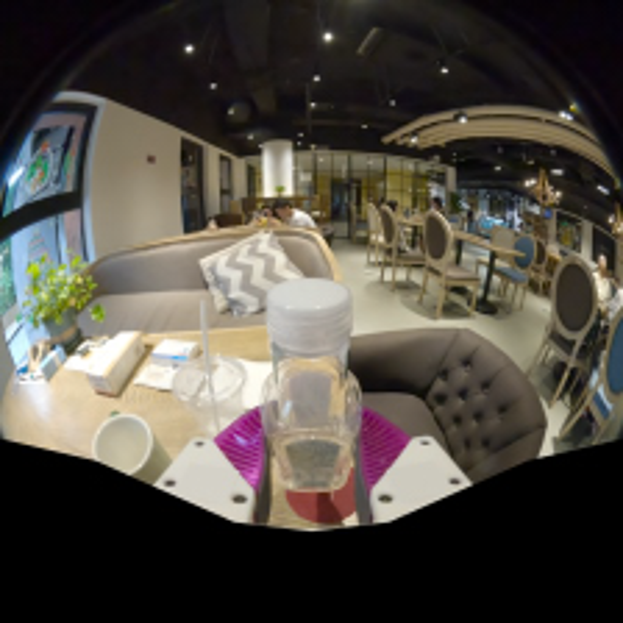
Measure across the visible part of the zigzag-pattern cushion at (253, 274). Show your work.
Physical size ≈ 36.3 cm
Edges: (225, 296), (283, 253)
Apparent size = √((283 - 225)² + (296 - 253)²) = 72 px
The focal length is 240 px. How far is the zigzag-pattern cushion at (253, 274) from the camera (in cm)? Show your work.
Depth = focal length · physical size / apparent size = 240 · 36.3 / 72 = 121.0 cm
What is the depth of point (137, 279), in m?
1.270
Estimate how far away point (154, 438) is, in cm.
17.2
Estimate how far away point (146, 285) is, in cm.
128.9
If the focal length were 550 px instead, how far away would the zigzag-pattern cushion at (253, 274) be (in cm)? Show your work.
Depth = focal length · physical size / apparent size = 550 · 36.3 / 72 = 277.3 cm
